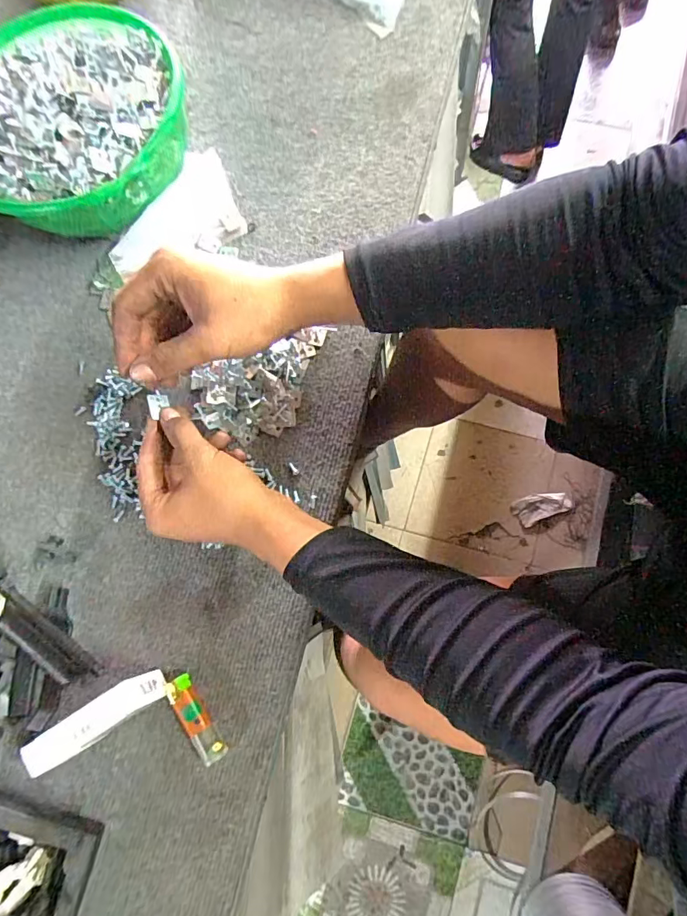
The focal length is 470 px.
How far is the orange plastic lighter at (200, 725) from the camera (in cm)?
40.2
